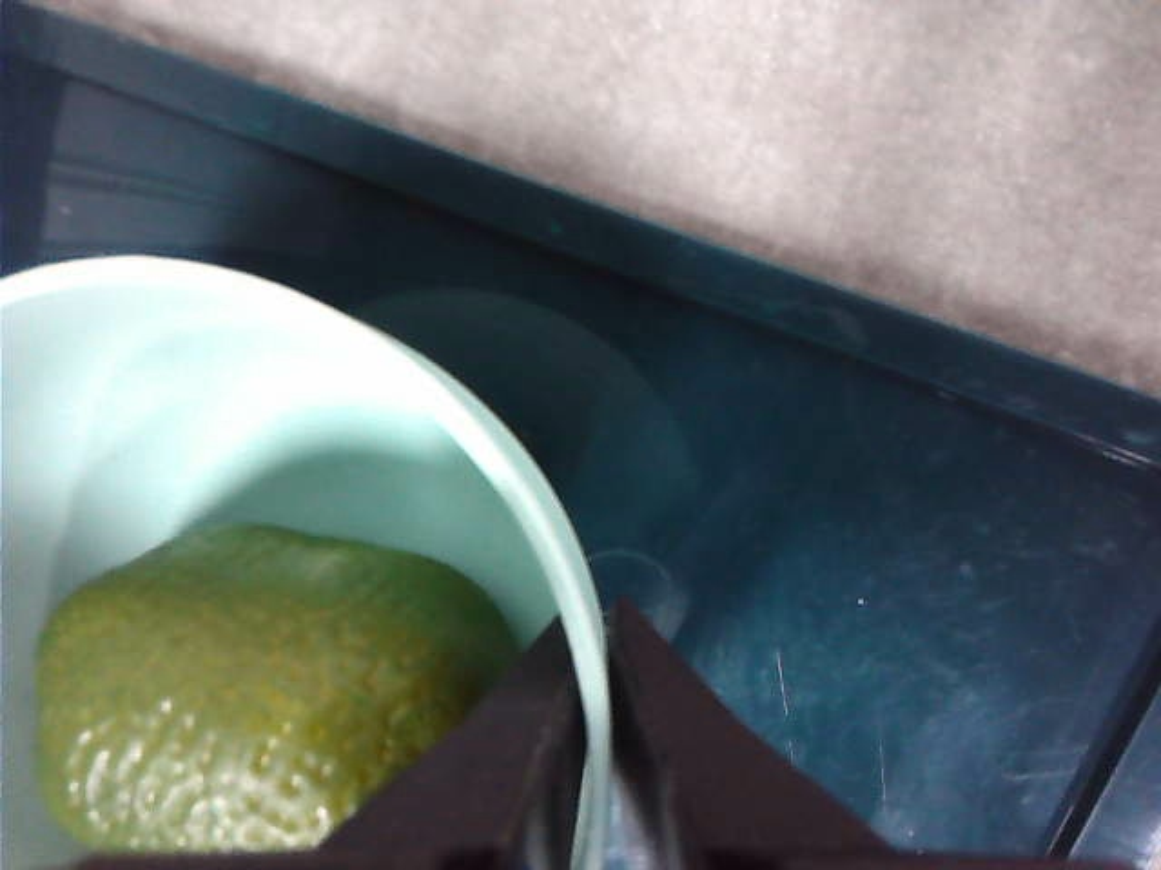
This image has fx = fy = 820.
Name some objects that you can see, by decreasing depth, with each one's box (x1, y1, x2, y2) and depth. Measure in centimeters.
1. light blue bowl: [0, 257, 610, 870], 12.8 cm
2. green avocado: [36, 526, 517, 852], 11.0 cm

